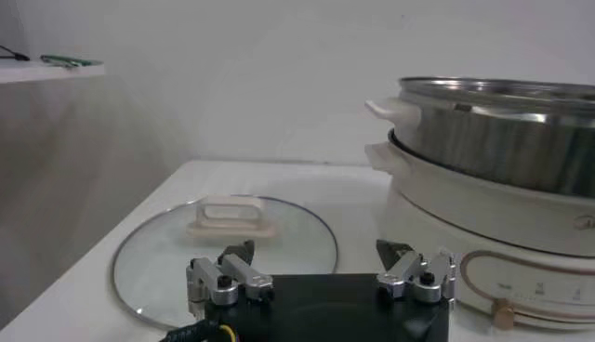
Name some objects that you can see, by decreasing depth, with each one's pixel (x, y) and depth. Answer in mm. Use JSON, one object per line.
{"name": "green object", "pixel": [52, 59], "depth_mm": 494}
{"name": "glass pot lid", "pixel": [148, 268], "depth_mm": 360}
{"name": "white electric cooker", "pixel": [523, 256], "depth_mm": 261}
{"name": "stainless steel steamer pot", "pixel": [538, 136], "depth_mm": 233}

